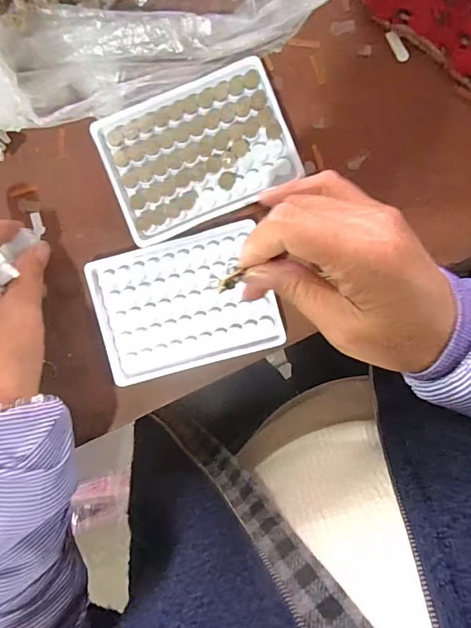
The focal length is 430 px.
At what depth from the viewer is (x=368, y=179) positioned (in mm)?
326

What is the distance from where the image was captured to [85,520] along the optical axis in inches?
29.18

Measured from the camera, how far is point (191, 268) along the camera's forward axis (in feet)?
1.06

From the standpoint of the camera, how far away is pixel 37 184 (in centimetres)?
33.1

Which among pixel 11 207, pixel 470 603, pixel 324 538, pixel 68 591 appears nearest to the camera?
pixel 470 603

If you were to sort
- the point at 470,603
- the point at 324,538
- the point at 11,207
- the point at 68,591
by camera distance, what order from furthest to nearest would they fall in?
the point at 11,207 → the point at 68,591 → the point at 324,538 → the point at 470,603

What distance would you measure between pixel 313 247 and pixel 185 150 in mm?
157

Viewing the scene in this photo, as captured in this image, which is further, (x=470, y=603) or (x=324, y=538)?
(x=324, y=538)

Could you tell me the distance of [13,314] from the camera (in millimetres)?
269

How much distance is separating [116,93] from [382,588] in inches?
13.05

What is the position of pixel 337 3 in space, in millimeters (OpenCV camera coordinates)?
(74, -225, 313)

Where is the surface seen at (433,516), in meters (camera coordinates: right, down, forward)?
(0.106, 0.108, 0.231)

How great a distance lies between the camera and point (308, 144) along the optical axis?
322mm

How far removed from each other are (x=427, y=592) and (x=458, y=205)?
0.25 m

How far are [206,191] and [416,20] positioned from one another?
0.634 ft

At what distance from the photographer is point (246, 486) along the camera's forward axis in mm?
324

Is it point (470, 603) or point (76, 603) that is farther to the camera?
point (76, 603)

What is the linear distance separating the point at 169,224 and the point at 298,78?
5.68 inches

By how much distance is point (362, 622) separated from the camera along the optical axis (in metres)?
0.21

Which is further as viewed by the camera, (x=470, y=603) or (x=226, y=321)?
(x=226, y=321)

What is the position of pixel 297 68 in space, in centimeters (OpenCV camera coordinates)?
(4.6, -18.1, 32.0)

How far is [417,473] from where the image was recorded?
0.850ft

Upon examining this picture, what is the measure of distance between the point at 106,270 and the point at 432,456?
0.25m
